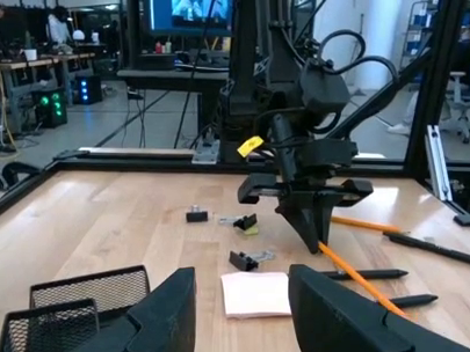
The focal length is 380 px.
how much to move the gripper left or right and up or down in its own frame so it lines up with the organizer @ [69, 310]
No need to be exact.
left 0.10 m and down 0.08 m
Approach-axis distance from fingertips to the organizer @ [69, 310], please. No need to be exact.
around 0.11 m
